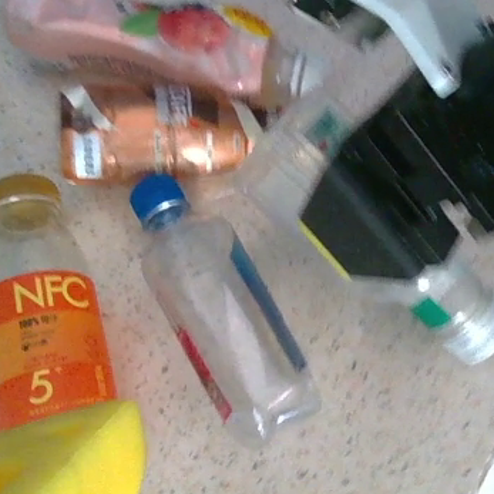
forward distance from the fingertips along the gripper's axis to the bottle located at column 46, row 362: 12.8 cm
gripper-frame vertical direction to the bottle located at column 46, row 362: Down
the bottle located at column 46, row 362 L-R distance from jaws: Left: 13.1 cm
